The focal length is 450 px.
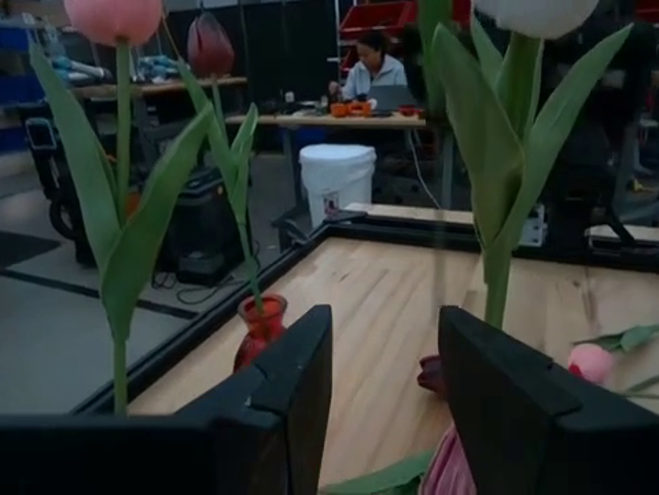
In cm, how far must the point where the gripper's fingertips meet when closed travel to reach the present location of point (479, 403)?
3.3

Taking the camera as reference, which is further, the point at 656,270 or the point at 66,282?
the point at 66,282

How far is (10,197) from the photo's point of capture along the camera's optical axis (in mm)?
4249

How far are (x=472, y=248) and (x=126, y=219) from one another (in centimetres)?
55.2

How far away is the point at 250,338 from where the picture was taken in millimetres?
340

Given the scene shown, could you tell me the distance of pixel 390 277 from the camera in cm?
60.4

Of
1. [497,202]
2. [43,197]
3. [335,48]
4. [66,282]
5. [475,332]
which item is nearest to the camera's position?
[475,332]

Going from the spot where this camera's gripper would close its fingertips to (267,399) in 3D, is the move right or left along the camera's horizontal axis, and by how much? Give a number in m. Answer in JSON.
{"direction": "left", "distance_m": 0.024}

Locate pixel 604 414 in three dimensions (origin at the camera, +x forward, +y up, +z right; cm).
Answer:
(5.6, -2.2, 3.6)

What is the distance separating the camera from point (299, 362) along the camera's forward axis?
0.242 ft

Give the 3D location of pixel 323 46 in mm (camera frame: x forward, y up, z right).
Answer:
(3756, 1694, -49)

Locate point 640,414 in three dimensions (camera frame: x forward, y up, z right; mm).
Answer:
(57, -22, 42)

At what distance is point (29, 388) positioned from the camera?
67.79 inches

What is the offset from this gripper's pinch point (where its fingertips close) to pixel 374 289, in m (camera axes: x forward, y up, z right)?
(0.466, -0.034, 0.043)

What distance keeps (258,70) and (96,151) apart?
13.791ft

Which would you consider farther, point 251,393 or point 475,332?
point 475,332

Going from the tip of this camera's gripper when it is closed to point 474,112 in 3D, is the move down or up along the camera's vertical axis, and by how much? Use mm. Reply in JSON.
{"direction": "up", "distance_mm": 57}

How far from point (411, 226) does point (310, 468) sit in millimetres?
669

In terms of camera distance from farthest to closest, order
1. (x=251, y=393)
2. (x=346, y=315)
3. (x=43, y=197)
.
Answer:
(x=43, y=197)
(x=346, y=315)
(x=251, y=393)

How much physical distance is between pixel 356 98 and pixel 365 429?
281.8cm

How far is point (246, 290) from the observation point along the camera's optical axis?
1.851 feet

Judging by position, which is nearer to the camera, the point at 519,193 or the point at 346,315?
the point at 519,193

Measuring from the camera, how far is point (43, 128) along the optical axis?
345.7 centimetres

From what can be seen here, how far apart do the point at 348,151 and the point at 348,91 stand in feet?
2.140

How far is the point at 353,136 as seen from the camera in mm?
2873

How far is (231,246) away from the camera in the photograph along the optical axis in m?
2.560

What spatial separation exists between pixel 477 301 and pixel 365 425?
0.235m
